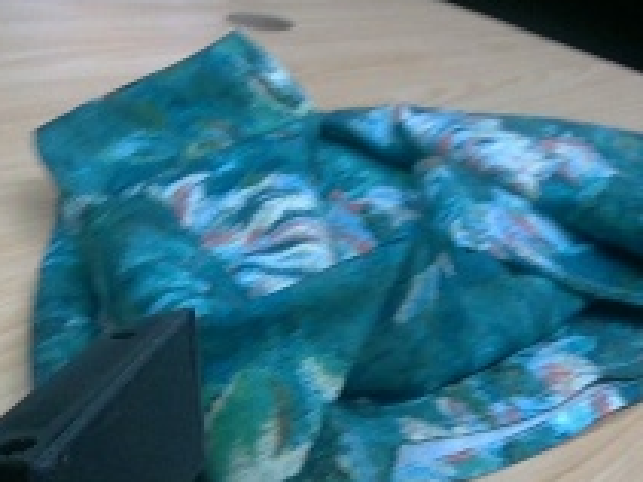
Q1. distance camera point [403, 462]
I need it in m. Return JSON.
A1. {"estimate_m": 0.161}

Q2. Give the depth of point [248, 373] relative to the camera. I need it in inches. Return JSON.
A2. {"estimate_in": 5.6}

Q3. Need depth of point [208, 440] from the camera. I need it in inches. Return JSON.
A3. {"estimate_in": 5.4}

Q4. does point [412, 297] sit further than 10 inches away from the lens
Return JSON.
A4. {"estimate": false}

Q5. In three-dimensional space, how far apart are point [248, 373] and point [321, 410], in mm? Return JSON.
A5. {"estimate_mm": 17}

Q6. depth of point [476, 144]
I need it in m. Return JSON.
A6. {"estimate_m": 0.269}

